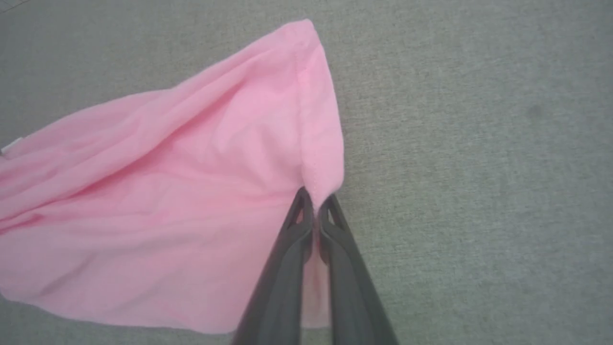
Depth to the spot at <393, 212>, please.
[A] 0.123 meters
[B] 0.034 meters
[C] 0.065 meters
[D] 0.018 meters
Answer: A
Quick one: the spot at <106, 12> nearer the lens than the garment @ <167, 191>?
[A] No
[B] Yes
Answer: A
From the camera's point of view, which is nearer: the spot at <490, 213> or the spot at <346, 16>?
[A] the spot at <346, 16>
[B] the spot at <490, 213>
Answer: B
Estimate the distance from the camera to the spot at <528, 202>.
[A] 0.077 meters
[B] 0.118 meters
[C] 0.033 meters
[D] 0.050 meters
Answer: B
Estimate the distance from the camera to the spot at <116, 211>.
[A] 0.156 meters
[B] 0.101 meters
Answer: A
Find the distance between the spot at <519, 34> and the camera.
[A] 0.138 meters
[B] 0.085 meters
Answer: A
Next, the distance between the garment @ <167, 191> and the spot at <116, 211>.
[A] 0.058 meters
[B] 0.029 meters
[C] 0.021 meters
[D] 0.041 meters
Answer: D
